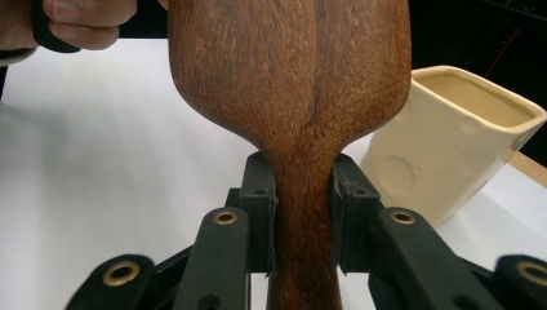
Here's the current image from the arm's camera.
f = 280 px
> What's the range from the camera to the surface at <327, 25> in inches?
3.0 inches.
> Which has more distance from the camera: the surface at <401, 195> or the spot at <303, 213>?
The surface at <401, 195>.
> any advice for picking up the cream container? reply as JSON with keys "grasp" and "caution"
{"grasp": "pinch one wall at the rim, with one finger inside and one outside", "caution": "grip gently and don't knock it, it may be ceramic and could chip"}
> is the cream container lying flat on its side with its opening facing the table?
No, its opening faces up.
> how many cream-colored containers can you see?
Just one.
